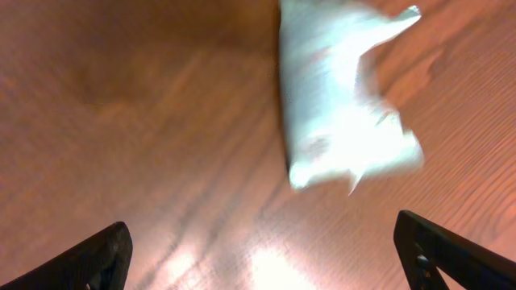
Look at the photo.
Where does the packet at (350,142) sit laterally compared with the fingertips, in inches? 2.8 in right
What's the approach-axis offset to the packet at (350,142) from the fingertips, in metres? approx. 0.110 m
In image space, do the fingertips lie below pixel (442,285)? no
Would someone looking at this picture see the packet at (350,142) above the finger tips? yes
